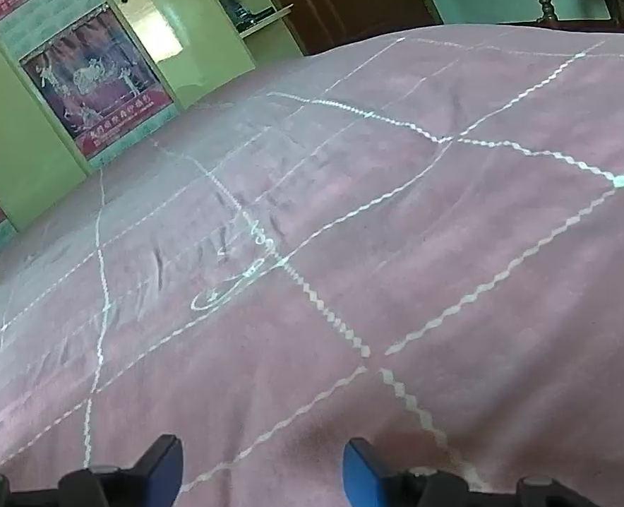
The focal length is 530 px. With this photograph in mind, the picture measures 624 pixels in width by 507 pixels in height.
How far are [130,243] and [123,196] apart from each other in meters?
0.226

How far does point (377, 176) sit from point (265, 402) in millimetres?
178

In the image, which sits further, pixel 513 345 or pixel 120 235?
pixel 120 235

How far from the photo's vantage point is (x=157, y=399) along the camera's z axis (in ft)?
0.771

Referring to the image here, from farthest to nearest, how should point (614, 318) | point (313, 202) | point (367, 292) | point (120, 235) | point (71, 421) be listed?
point (120, 235)
point (313, 202)
point (71, 421)
point (367, 292)
point (614, 318)

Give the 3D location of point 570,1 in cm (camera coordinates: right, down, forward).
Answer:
(94.2, -94.2, 159.3)

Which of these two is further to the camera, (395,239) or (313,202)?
(313,202)

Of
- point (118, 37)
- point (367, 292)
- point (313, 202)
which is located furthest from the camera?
point (118, 37)

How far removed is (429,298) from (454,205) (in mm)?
69

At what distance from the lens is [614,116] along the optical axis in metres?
0.254

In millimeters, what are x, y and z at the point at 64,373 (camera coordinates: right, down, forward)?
(-170, 79, 326)

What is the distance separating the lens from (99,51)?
157.9 cm

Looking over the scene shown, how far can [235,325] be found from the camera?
25.9 centimetres

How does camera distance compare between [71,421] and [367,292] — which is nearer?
[367,292]

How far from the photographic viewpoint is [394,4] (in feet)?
7.718

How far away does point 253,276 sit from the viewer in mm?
297

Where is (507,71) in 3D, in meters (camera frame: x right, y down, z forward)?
(0.154, -0.146, 0.376)

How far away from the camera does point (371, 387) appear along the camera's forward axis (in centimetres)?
17.5

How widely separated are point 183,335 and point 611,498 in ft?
0.744

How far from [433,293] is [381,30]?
2433 millimetres

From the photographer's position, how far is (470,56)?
1.463ft

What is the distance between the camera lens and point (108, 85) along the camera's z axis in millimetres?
1626

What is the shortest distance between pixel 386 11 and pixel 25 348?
239.6 centimetres
